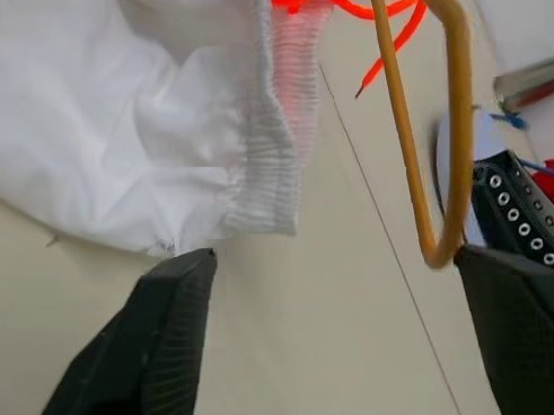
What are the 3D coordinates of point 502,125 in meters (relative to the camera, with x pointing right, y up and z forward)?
(0.294, 0.106, 0.570)

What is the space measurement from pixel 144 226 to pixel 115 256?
17 mm

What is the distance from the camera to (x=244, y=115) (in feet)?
0.516

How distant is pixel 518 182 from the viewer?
40.2cm

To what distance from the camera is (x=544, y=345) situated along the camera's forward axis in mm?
64

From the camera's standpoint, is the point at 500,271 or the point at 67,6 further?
the point at 67,6

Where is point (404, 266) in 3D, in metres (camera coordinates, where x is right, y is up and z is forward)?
(0.098, -0.046, 0.338)

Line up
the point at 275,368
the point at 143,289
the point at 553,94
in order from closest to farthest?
the point at 143,289 → the point at 275,368 → the point at 553,94

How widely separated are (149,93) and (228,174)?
0.053 meters

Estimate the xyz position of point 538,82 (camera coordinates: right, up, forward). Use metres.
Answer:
(0.331, 0.158, 0.553)

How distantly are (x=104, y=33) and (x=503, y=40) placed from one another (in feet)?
1.912

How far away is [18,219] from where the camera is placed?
0.505 ft

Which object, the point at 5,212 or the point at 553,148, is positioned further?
the point at 553,148

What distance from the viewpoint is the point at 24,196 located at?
15.3 centimetres

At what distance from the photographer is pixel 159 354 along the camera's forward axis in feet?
0.210

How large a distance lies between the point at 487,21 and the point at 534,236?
0.355m

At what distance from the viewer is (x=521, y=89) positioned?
1.856ft

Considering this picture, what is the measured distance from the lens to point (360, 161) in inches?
12.94

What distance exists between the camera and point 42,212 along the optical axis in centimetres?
15.5

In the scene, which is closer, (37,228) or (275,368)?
(37,228)

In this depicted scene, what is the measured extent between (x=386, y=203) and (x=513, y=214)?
0.141 meters

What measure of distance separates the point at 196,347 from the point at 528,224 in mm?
398

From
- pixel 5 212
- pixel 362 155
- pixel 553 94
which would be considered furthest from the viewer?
pixel 553 94
